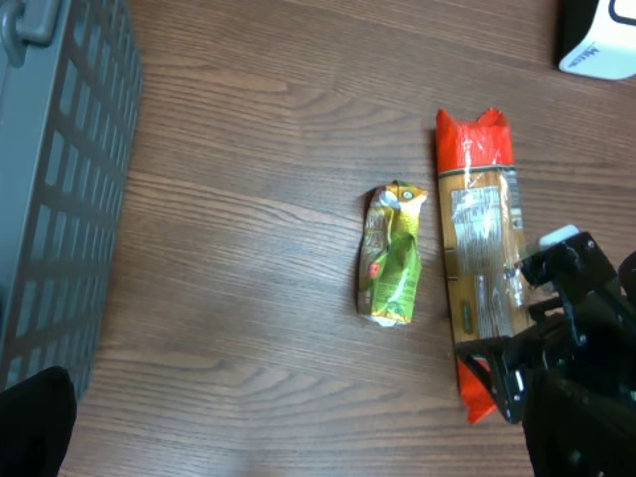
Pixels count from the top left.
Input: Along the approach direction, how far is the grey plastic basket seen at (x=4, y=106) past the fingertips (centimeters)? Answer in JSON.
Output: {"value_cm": 10.7}
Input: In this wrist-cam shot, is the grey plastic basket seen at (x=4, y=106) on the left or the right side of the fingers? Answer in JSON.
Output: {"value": "left"}
